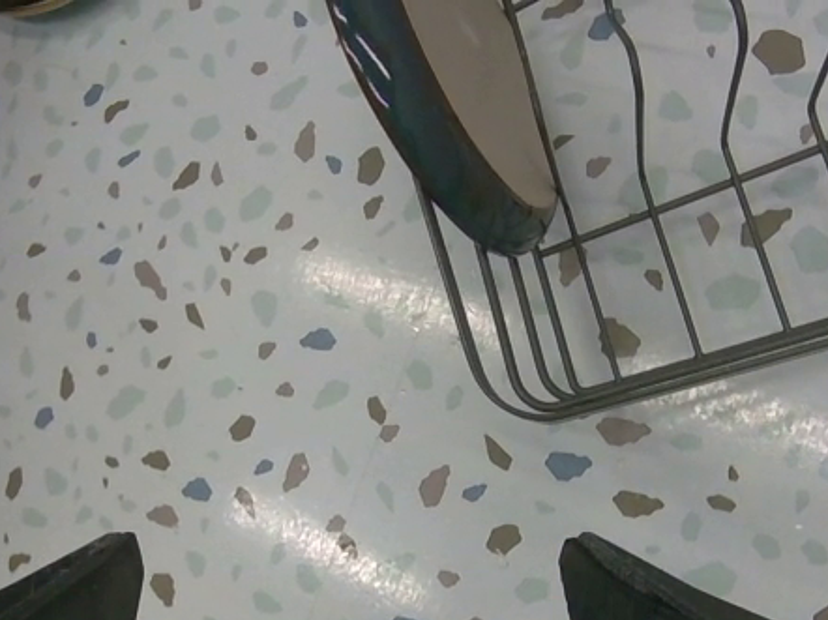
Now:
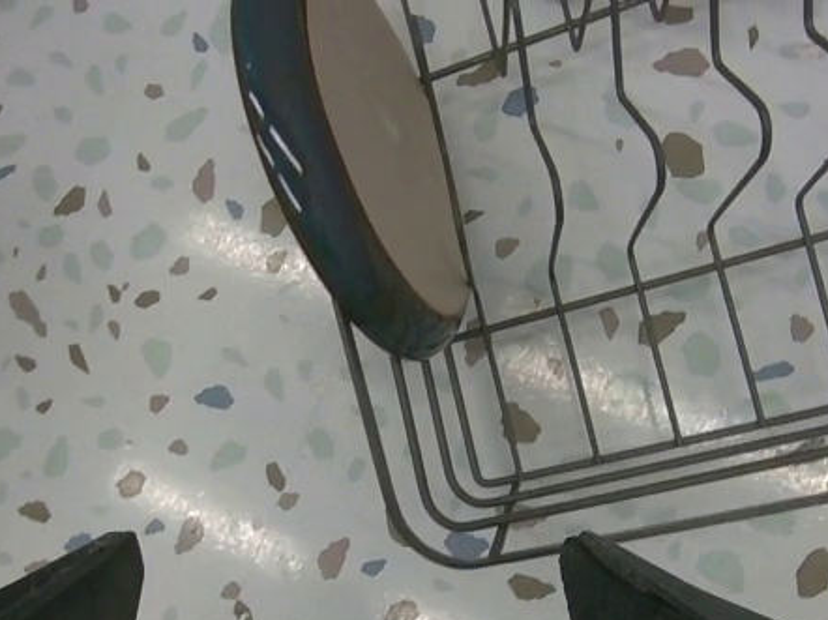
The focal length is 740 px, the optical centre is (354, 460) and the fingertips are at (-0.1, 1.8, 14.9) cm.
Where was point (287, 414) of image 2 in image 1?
[387, 350]
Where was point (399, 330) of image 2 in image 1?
[487, 221]
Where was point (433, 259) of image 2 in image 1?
[520, 160]
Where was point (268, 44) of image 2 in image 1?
out of view
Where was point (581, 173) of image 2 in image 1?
[672, 84]
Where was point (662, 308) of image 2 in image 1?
[765, 207]
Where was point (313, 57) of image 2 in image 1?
out of view
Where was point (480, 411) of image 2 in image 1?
[577, 328]
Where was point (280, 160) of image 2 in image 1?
[367, 64]
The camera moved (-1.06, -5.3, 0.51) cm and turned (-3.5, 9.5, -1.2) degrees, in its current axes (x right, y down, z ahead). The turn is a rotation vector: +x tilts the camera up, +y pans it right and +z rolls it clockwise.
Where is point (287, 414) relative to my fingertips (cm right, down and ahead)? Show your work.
Match in image 1: (387, 350)
Lens distortion: small
Without the rotation = (387, 350) rotated by (3.5, -9.5, 1.2) degrees = (266, 302)
Parallax in y = 302 - 414 = -112 px
Pixels from centre = 302 - 460 = -158 px
Depth = (focal length * move down - pixels from centre * move ahead) / parallax = (740 * (-5.3) - (-158) * 0.51) / (-112) = (-3922 - (-80.58)) / (-112) = -3841.42 / (-112) = 34.3 cm
Right of the camera = (x - centre x) * depth / focal length = (287 - 354) * 34.3 / 740 = -3.1 cm
Down from the camera = (y - centre y) * depth / focal length = (414 - 460) * 34.3 / 740 = -2.1 cm
From the fingertips = (right, down, depth) - fingertips = (-3.1, -2.1, 34.3) - (-0.1, 1.8, 14.9) = (-3.0, -3.9, 19.4) cm
Would the fingertips close on that exact spot? no
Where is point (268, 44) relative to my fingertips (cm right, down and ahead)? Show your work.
Match in image 1: out of view, so can't triangulate
Depth by eye: about 19.3 cm
Right of the camera: about -2.3 cm
Down from the camera: about -11.0 cm
From the fingertips = (right, down, depth) - fingertips = (-2.3, -11.0, 19.3) - (-0.1, 1.8, 14.9) = (-2.2, -12.8, 4.4) cm
Would the fingertips close on that exact spot? no
